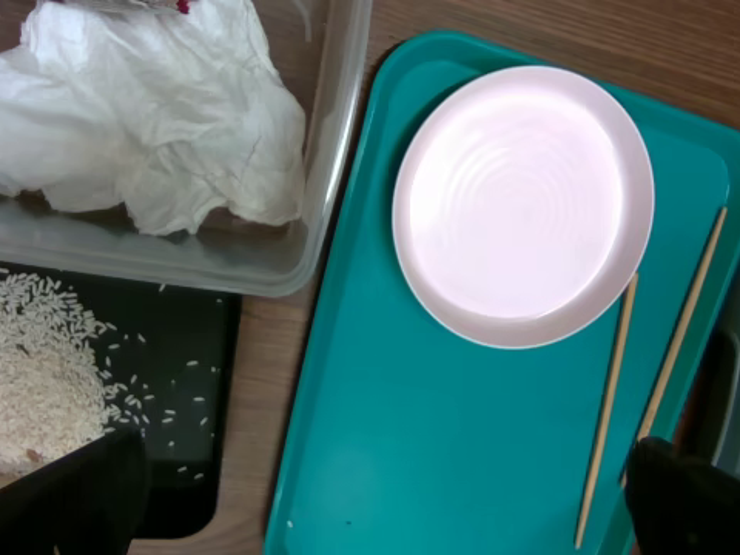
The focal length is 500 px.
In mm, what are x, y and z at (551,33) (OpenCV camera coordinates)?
(121, -163, 327)

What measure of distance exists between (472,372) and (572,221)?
13.1 cm

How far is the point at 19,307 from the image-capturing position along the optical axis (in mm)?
313

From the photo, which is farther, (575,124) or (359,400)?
(359,400)

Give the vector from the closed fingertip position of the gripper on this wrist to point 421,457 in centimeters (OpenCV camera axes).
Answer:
(3.7, 10.2, 28.2)

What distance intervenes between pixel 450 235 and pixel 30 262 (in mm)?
235

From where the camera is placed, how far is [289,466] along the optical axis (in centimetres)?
35.9

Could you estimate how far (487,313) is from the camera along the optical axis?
0.35 meters

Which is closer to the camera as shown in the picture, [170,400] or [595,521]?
[170,400]

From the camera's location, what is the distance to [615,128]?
32.5 centimetres

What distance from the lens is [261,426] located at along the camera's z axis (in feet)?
1.17

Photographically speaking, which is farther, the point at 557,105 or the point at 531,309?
the point at 531,309

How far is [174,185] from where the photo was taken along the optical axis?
0.968 ft

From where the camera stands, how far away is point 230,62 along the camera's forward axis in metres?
0.29

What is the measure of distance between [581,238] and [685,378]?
152 millimetres

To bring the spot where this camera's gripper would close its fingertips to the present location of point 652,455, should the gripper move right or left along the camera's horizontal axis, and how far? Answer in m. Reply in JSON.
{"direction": "right", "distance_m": 0.047}

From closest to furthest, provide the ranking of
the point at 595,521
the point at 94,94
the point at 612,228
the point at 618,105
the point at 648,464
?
the point at 648,464
the point at 94,94
the point at 618,105
the point at 612,228
the point at 595,521

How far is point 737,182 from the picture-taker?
0.36 meters

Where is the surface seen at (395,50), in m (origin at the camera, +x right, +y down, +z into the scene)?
(0.016, -0.143, 0.314)

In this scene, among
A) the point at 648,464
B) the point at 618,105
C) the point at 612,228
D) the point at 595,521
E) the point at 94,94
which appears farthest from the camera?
the point at 595,521

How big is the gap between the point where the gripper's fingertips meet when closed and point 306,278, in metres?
0.16

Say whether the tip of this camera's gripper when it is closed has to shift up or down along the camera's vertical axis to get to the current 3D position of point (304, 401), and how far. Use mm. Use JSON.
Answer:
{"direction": "down", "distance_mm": 52}

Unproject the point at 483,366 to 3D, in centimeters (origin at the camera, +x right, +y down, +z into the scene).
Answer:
(8.4, 6.6, 36.9)

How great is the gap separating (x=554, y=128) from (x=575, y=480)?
280 mm

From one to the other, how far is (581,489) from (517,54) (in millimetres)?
340

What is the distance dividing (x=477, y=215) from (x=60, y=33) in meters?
0.26

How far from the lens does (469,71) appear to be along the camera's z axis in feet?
1.06
